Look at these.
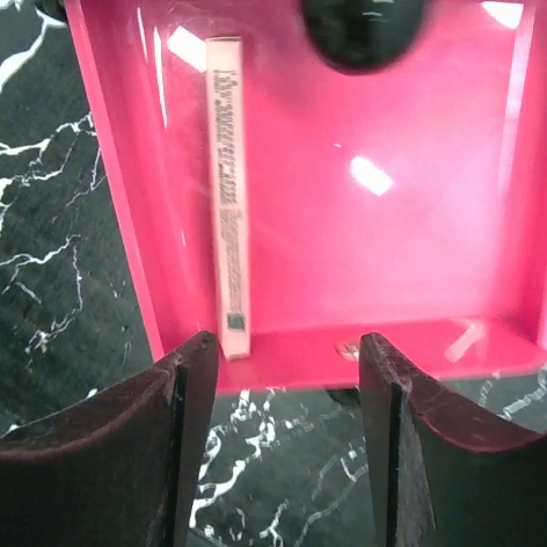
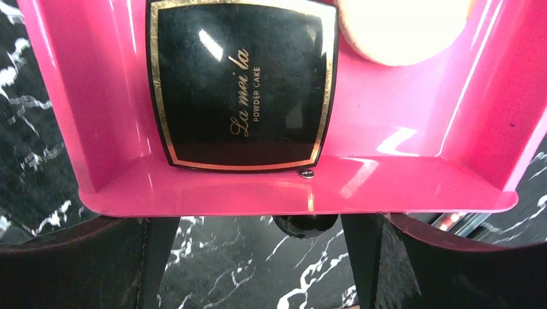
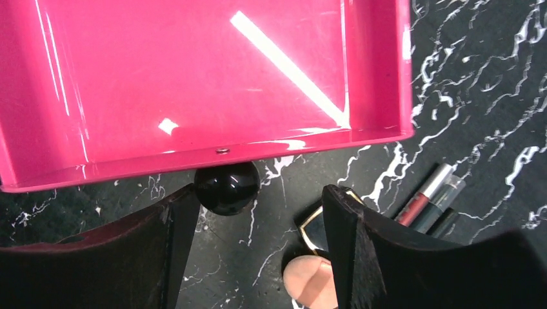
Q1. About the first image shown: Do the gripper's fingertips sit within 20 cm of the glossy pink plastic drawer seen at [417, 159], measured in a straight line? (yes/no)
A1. Yes

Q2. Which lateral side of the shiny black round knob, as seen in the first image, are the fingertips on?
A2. Left

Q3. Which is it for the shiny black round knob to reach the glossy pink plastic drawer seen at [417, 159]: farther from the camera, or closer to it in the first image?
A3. Farther

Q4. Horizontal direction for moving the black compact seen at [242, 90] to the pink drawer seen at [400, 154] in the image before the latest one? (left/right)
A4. Right

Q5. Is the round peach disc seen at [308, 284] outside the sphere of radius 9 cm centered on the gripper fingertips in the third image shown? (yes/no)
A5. Yes

